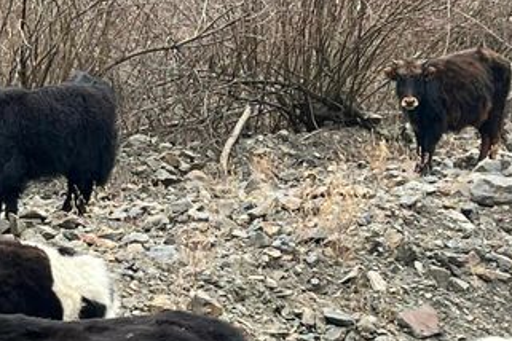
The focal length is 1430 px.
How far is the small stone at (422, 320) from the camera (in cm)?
890.6
